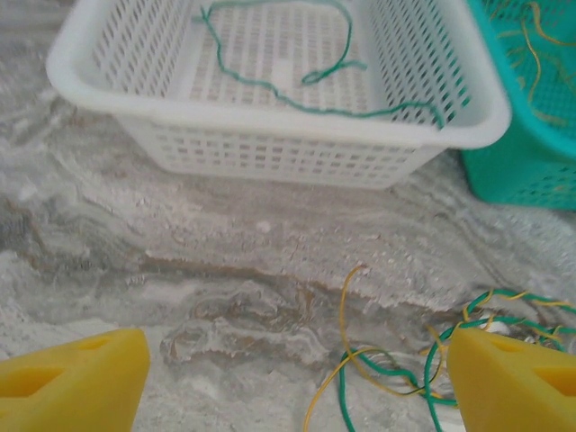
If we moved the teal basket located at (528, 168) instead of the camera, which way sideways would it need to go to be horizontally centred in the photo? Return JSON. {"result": "left"}
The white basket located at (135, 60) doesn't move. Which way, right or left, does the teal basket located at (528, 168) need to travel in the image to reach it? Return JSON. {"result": "left"}
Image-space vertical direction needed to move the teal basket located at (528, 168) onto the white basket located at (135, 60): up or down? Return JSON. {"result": "up"}
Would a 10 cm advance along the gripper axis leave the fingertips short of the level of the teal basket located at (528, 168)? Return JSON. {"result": true}
